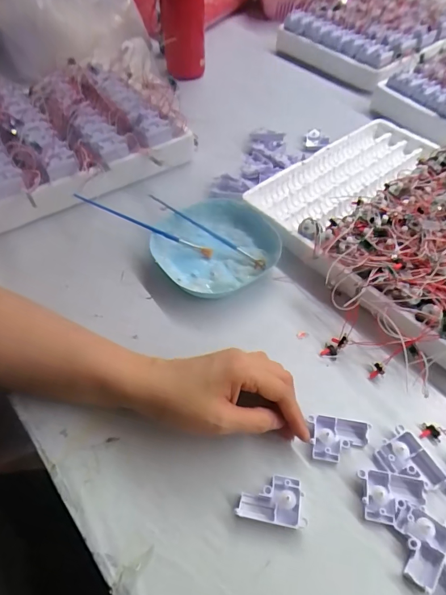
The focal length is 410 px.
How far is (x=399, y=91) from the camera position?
68.2 centimetres

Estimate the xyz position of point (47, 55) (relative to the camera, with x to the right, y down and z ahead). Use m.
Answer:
(-0.274, -0.379, 0.635)

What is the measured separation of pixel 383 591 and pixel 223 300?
27.2 centimetres

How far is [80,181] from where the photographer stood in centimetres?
49.8

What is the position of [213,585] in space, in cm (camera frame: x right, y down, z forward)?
(-0.7, 20.1, 28.2)

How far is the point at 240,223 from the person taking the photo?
49.5cm

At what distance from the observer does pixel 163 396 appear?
31.6cm

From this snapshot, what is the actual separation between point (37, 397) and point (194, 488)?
0.159 m

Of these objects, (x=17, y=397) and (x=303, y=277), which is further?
(x=303, y=277)

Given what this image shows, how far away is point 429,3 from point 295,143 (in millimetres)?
534

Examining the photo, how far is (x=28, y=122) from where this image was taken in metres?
0.532

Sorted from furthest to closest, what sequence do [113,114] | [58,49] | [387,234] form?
[58,49] > [113,114] > [387,234]

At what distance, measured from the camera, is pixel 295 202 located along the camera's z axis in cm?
51.3

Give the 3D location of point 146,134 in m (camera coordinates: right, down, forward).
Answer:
(-0.104, -0.221, 0.548)

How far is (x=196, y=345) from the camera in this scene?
415 mm

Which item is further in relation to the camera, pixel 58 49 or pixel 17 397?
pixel 58 49

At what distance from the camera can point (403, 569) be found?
290 millimetres

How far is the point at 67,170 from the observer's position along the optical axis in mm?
495

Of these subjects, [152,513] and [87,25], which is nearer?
[152,513]

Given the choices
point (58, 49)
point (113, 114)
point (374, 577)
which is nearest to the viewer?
point (374, 577)

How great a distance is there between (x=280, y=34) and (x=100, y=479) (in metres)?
0.903

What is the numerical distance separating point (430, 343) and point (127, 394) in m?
0.270

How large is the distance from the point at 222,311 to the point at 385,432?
18.9cm
